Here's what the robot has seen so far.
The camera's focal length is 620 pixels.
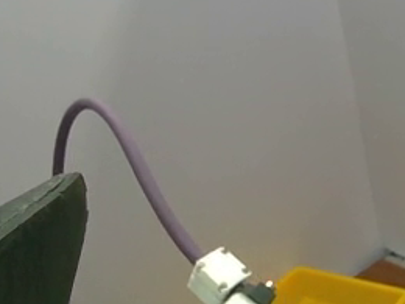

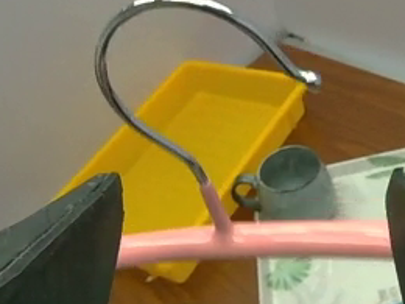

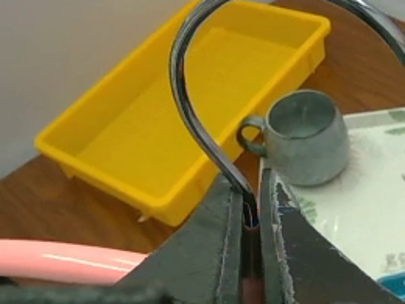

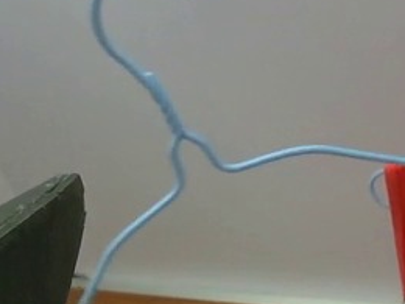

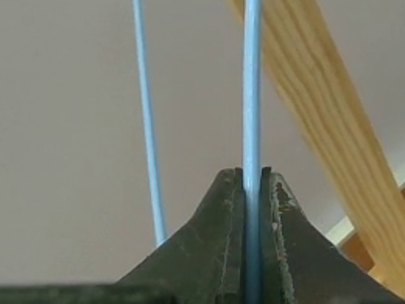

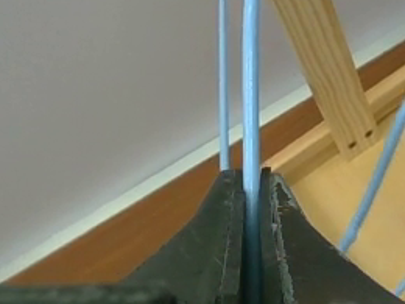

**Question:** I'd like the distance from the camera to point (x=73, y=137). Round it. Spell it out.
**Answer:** seventy-four centimetres

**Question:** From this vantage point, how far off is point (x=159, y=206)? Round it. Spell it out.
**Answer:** seventy-nine centimetres

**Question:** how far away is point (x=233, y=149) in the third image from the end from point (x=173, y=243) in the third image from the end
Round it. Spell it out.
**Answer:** twenty-five centimetres

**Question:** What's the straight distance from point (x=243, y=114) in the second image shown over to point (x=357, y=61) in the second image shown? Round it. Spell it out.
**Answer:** twenty-two centimetres

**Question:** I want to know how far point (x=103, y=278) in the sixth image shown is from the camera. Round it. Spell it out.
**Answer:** seventy-seven centimetres

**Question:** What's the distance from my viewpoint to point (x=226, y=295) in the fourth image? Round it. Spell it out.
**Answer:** one hundred one centimetres

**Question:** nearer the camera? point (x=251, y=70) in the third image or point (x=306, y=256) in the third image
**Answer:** point (x=306, y=256) in the third image

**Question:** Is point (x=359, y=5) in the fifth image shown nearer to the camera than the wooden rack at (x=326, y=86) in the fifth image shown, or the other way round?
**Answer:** the wooden rack at (x=326, y=86) in the fifth image shown

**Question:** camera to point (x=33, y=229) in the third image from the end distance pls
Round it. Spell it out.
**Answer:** twelve centimetres

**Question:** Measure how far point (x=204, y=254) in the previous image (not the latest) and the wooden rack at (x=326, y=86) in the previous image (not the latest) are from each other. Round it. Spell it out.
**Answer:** thirty-three centimetres

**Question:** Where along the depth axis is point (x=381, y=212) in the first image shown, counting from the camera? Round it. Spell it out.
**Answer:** one hundred twenty-five centimetres

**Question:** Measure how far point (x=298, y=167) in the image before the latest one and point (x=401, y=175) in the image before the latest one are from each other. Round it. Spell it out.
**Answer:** fifteen centimetres

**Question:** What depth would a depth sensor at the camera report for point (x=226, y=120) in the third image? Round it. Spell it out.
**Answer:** eighty-four centimetres

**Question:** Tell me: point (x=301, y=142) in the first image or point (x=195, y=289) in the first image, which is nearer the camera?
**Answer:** point (x=195, y=289) in the first image

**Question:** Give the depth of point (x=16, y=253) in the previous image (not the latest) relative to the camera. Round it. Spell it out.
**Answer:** fifty-five centimetres

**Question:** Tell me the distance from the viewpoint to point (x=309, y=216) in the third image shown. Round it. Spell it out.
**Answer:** sixty-nine centimetres

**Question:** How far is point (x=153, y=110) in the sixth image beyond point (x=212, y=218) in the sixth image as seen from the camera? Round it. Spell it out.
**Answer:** sixty-four centimetres

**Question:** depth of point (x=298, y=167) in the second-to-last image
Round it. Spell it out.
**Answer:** sixty-six centimetres

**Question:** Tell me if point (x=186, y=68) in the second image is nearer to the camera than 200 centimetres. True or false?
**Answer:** true

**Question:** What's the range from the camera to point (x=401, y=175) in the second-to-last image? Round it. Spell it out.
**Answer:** seventy-three centimetres

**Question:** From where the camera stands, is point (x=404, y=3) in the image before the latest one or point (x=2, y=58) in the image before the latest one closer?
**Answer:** point (x=2, y=58) in the image before the latest one

